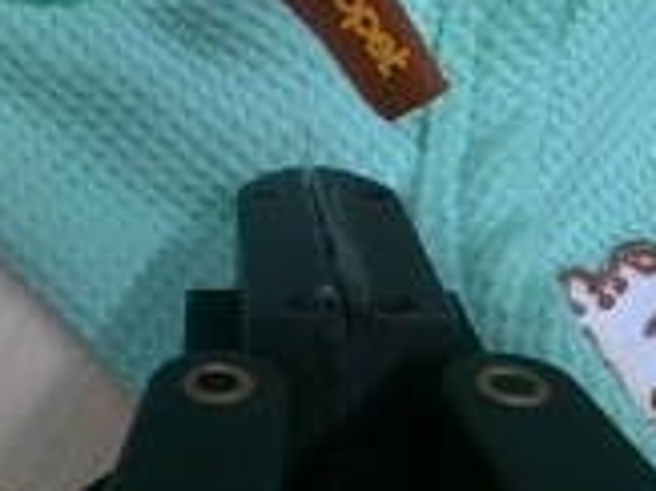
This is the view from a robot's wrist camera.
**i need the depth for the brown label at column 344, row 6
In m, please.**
0.100 meters

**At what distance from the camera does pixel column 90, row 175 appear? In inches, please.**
3.7 inches

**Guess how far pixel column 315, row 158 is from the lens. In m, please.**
0.097 meters

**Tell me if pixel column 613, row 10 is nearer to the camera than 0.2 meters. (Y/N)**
Y

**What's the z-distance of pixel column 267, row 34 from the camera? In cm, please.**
9.8 centimeters

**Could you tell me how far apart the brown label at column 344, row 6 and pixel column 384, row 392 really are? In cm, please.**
4.6 centimeters

